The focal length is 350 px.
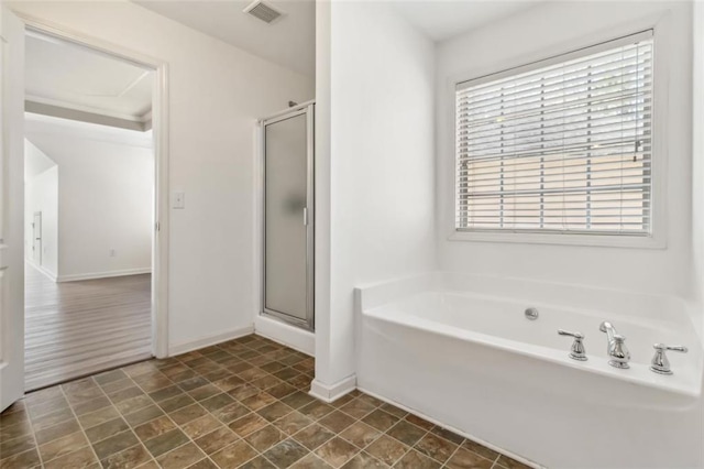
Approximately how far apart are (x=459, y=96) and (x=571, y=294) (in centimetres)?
164

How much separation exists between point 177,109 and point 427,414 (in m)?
2.62

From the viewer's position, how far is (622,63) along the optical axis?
2021mm

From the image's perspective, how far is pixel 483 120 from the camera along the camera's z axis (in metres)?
2.58

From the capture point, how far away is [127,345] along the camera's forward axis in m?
2.75

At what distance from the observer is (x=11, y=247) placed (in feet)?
6.02

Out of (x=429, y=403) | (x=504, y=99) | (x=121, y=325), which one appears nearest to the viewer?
(x=429, y=403)

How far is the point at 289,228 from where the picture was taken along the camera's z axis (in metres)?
2.84

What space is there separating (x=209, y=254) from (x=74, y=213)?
192 inches

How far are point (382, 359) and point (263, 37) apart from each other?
262cm

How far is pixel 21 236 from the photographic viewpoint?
1913 millimetres

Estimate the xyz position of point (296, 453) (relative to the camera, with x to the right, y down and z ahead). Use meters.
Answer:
(-0.23, 0.92, 1.46)

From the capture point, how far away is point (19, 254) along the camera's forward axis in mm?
1896

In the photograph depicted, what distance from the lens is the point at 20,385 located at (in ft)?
6.18

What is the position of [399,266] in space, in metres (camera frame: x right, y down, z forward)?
(0.34, 0.23, 2.42)

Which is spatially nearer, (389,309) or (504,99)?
(389,309)

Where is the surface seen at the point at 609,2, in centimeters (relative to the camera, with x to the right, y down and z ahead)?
(152, -137, 204)

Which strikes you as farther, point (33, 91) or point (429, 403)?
point (33, 91)

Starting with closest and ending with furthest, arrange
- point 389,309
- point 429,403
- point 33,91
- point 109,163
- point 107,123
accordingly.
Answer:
point 429,403 → point 389,309 → point 33,91 → point 107,123 → point 109,163

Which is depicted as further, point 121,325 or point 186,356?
point 121,325

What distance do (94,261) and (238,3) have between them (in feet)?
18.8

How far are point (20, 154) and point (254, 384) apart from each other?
182 cm

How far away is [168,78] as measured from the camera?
251 centimetres
